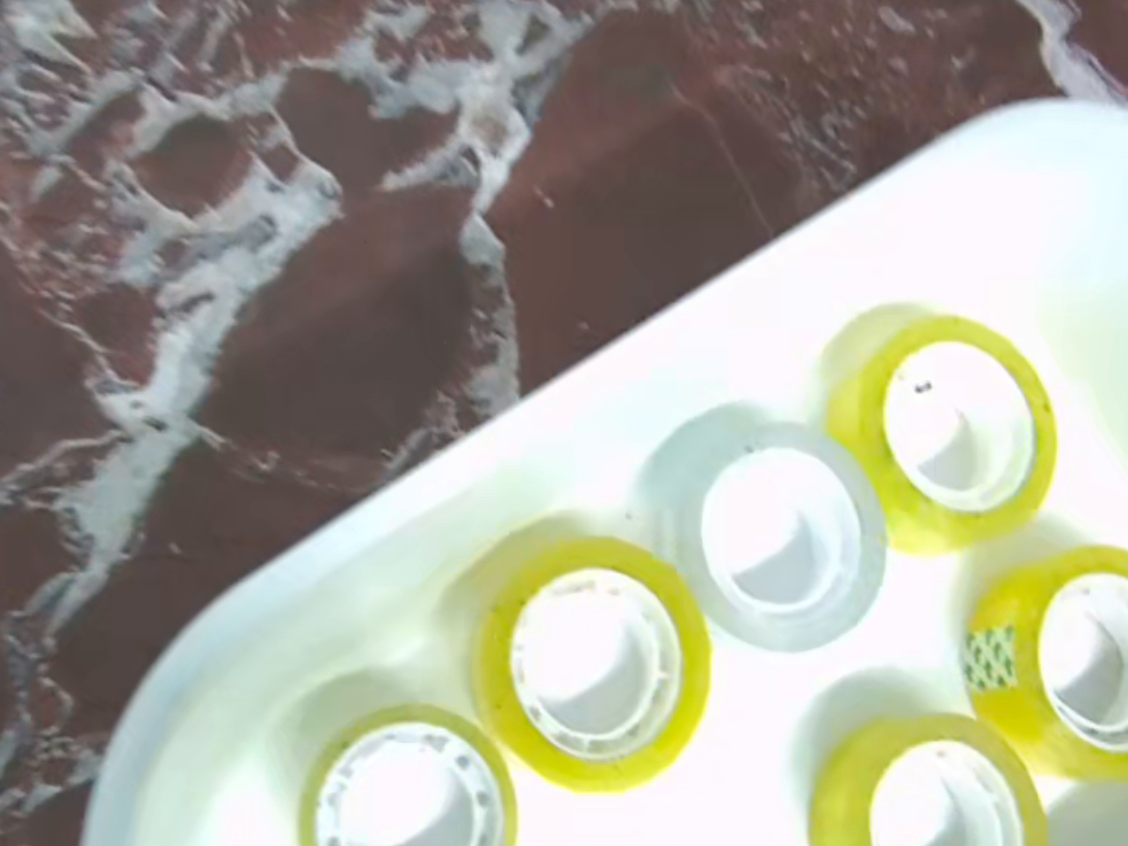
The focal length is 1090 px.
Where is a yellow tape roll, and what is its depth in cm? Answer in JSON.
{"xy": [946, 395], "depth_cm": 25.4}
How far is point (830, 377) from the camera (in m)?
0.25
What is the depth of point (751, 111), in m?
0.27
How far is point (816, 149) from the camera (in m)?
0.27
